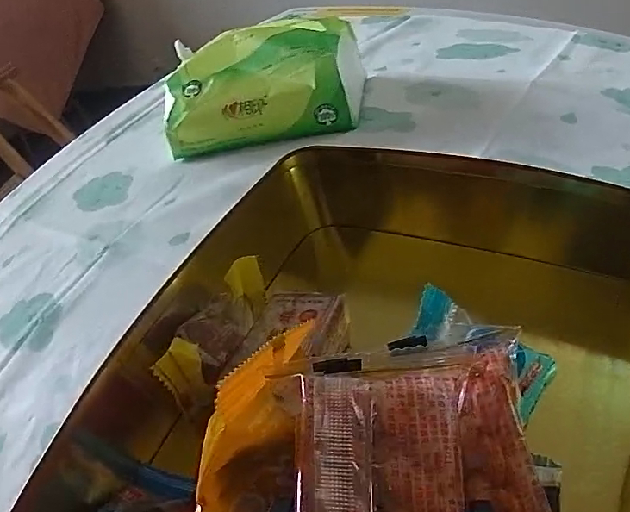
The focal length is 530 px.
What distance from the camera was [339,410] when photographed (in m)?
0.118

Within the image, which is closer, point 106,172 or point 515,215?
point 515,215

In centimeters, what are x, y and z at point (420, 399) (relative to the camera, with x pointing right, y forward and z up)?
(2.4, 11.8, -3.3)

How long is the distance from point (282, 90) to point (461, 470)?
27.9 cm

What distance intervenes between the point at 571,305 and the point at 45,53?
2.167 meters

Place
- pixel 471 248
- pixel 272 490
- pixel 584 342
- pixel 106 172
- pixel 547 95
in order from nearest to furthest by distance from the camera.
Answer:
pixel 272 490 < pixel 584 342 < pixel 471 248 < pixel 547 95 < pixel 106 172

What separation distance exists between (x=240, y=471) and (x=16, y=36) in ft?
7.103

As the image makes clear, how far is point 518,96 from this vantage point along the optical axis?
13.55 inches

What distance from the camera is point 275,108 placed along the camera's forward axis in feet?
1.109

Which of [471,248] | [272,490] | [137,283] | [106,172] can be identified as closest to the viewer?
[272,490]

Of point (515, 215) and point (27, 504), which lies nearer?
point (27, 504)

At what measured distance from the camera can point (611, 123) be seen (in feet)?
0.986

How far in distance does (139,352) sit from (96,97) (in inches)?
102.82

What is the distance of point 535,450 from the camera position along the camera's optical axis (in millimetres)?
158

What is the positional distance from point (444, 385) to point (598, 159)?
8.63 inches

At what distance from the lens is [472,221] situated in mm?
223

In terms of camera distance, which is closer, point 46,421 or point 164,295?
point 164,295

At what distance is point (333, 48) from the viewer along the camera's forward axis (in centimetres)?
33.2

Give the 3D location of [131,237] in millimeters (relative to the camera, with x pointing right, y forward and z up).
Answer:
(-115, 322, 15)

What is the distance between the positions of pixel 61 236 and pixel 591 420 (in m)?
0.349

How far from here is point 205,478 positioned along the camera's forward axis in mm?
125

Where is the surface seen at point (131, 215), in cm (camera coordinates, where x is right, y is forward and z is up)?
(-12.2, 34.2, 3.1)

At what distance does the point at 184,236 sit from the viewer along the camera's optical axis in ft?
0.996
